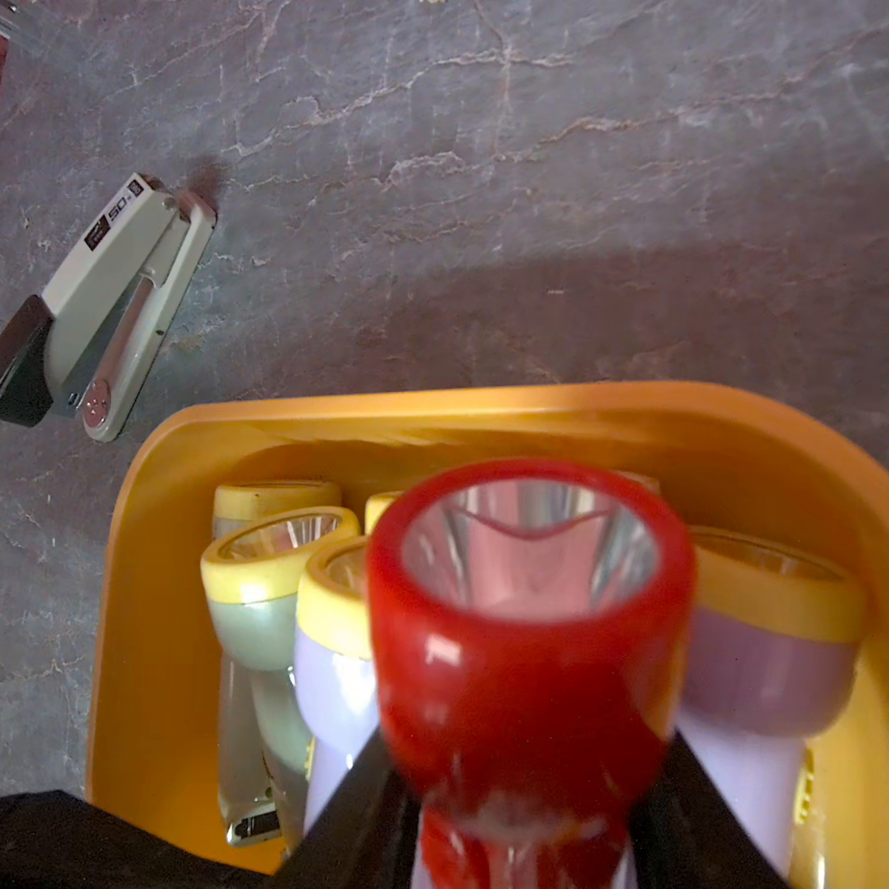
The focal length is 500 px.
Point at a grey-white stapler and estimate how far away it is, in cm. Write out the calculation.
Pixel: (72, 353)
Edges: (40, 419), (154, 179)
Span in the image = √((154 − 40)² + (419 − 179)²) = 266 px
Real span ≈ 13.9 cm
Distance from the camera = focal length × real span ÷ span in the image = 500 × 13.9 ÷ 266 = 26.1 cm
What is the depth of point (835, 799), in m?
0.127
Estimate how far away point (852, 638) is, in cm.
10.2
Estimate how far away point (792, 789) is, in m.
0.110
